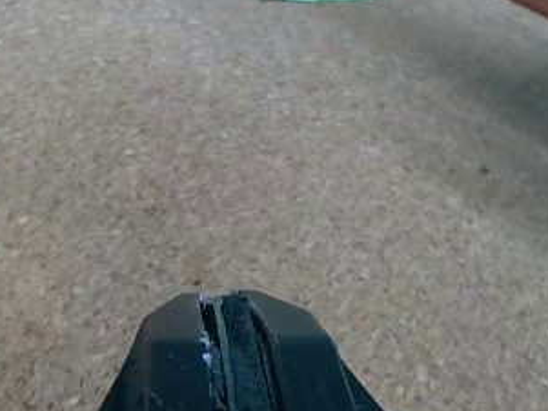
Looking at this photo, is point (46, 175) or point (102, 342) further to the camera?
point (46, 175)

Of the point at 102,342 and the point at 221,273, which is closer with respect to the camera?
the point at 102,342

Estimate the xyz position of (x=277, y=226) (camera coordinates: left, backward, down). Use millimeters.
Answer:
(-1, -199, 6)

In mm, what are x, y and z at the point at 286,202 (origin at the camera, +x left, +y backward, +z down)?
(-3, -206, 0)

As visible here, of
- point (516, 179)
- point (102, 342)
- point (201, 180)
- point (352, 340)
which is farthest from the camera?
point (516, 179)

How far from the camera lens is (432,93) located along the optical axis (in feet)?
0.87

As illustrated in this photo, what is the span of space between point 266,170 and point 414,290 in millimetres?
53

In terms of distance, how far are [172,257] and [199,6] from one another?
12.0 cm

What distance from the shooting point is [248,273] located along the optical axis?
0.18m

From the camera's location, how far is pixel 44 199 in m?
0.18

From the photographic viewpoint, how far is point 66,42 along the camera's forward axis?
0.747 feet

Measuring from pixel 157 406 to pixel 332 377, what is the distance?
0.059 ft

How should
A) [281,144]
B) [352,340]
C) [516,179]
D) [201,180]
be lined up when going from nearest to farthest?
[352,340], [201,180], [281,144], [516,179]

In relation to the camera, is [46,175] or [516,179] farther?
[516,179]

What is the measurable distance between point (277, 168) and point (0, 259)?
87mm

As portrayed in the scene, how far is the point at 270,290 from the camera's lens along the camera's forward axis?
182 millimetres

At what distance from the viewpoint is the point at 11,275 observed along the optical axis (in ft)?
0.53

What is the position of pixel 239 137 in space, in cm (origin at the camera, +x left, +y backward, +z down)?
(1.1, -21.9, -2.0)

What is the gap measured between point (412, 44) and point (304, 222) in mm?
114

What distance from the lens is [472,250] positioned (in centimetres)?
21.6

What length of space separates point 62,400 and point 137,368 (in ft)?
0.26

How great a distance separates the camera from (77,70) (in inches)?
8.64

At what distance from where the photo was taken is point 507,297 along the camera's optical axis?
8.14 inches
